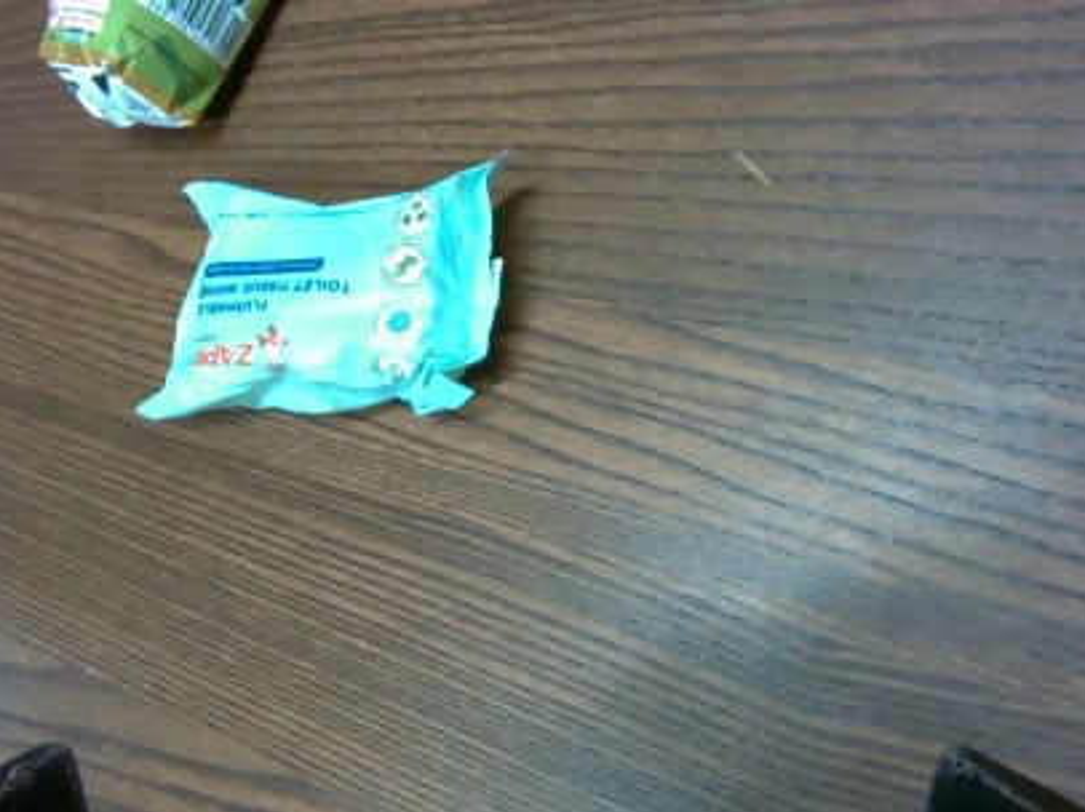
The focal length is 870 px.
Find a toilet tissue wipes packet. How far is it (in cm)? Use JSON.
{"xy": [338, 308], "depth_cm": 25.2}
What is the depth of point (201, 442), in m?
0.300
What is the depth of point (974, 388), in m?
0.215
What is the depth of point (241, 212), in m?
0.262
